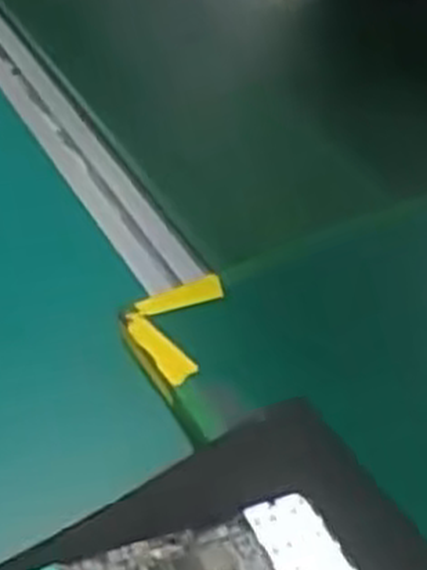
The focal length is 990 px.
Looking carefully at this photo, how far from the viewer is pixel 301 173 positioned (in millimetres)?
1274

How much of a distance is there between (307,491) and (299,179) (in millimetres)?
839

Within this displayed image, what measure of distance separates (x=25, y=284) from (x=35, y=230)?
0.09 metres

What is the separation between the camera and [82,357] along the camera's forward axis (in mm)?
1280

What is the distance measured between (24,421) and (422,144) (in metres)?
0.62

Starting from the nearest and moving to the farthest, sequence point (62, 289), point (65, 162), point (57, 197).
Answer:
point (65, 162)
point (57, 197)
point (62, 289)

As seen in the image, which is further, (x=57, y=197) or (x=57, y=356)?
(x=57, y=356)

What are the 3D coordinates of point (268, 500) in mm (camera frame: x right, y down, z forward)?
(27, 102, 484)

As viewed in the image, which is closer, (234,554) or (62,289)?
(234,554)

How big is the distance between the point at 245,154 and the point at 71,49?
27.4 centimetres

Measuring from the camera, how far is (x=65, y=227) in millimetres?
1146

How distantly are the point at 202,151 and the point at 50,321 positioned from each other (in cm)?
28.9

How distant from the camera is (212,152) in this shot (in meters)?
1.27

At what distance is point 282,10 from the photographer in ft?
3.66

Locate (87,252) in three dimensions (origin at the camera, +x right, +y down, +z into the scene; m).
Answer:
(-0.145, -0.038, 1.159)

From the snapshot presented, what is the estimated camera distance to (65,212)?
3.712 feet

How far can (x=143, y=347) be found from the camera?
22.91 inches

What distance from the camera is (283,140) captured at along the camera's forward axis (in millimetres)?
1251

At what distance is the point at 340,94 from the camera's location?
1.19 meters

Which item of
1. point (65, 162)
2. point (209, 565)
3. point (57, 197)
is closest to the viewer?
point (209, 565)

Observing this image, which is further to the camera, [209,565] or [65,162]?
[65,162]

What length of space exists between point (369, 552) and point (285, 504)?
0.04 meters

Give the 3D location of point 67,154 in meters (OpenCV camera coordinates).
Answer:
(-0.112, -0.101, 0.762)
